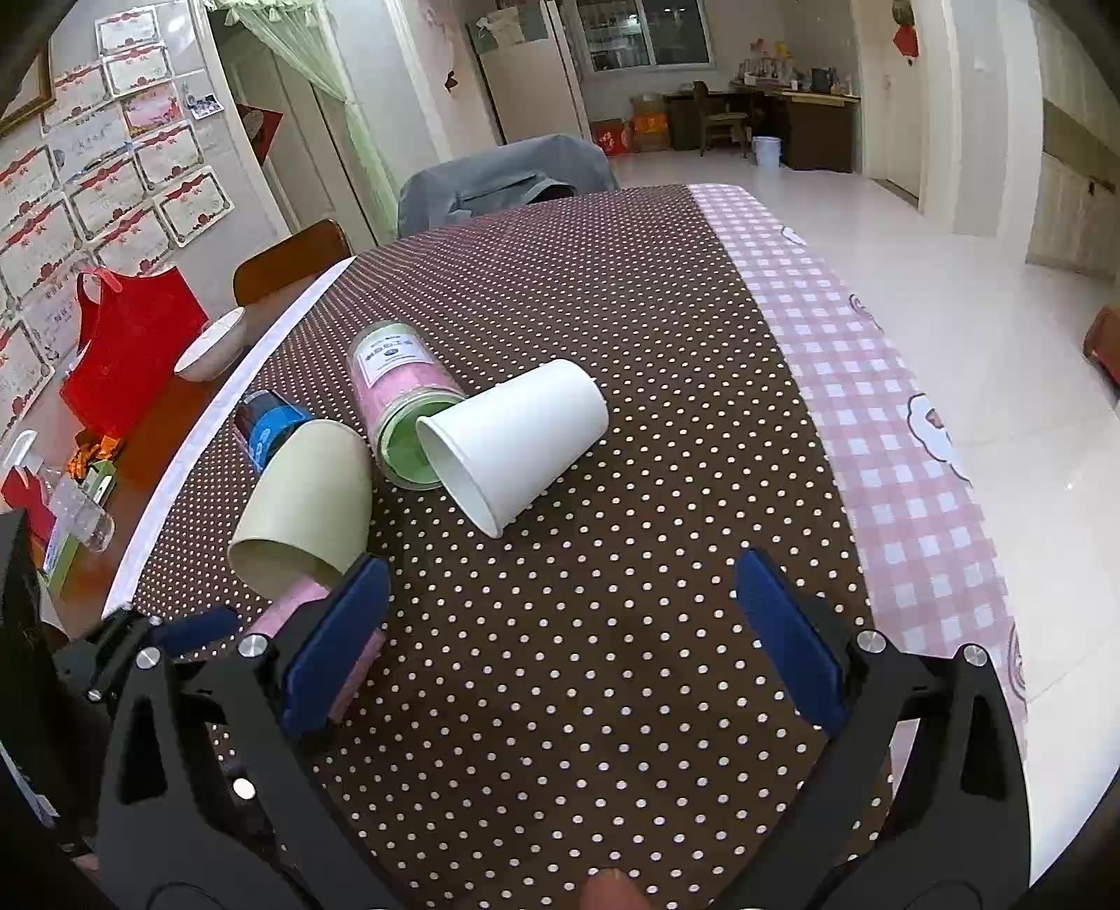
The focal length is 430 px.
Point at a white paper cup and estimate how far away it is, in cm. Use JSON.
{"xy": [499, 446], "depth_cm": 19.8}
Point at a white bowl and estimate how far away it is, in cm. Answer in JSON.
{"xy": [215, 348], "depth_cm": 50.8}
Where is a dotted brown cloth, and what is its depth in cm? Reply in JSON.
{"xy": [569, 703], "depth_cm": 16.1}
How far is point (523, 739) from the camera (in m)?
0.152
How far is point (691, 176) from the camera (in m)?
2.867
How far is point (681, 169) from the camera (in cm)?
306.5
